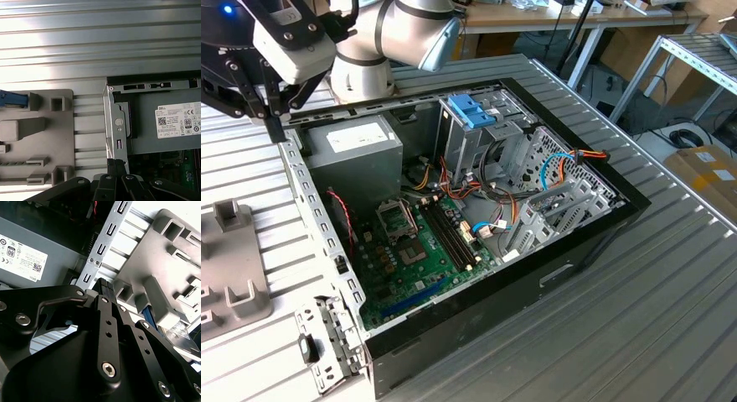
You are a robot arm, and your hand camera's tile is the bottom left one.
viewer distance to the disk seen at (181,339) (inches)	12.7
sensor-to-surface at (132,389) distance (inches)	2.7
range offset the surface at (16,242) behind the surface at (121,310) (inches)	2.4
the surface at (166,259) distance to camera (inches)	13.8
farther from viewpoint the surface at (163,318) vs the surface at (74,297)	surface at (163,318)
